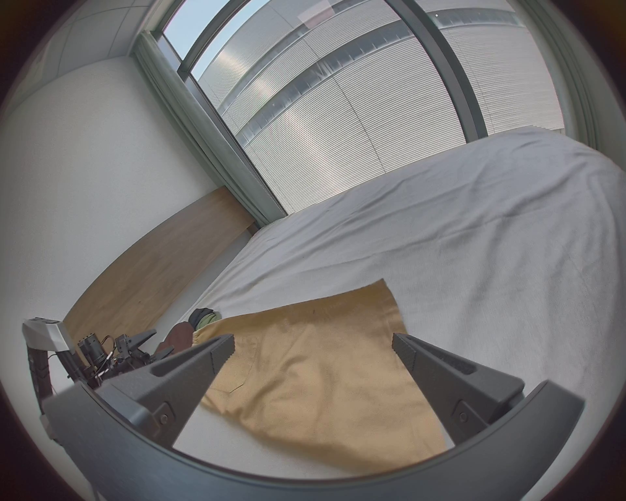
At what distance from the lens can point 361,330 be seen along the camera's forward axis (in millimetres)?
226

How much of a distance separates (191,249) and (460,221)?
48.60 inches

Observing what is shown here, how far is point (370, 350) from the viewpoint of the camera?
0.19 meters

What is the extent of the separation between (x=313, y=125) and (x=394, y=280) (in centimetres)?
102.9

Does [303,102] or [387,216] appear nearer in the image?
[387,216]

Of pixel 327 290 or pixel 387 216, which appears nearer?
pixel 327 290

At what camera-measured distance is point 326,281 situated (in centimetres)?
37.1

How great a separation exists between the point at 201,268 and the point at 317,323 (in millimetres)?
961

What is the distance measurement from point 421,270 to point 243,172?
1.22 metres

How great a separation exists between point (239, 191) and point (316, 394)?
4.334 ft

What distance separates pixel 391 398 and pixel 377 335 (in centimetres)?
8.3

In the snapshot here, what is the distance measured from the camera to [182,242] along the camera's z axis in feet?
2.91

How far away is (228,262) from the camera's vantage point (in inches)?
43.69

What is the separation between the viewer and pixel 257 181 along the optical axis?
3.752ft

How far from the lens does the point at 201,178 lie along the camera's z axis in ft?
3.70

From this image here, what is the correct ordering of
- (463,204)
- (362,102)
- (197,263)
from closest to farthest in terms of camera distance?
(463,204)
(362,102)
(197,263)

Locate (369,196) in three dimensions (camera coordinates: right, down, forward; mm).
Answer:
(233, -222, 656)

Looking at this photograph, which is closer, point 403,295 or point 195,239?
point 403,295

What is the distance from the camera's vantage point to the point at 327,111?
2.662 ft

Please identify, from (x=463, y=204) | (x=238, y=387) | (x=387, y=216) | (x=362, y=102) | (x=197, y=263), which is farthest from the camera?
(x=197, y=263)

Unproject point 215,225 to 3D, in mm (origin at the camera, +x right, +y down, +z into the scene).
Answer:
(-680, -175, 1084)

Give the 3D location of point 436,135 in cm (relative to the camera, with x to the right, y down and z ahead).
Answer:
(69.1, -64.5, 69.7)

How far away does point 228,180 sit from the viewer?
3.756 ft
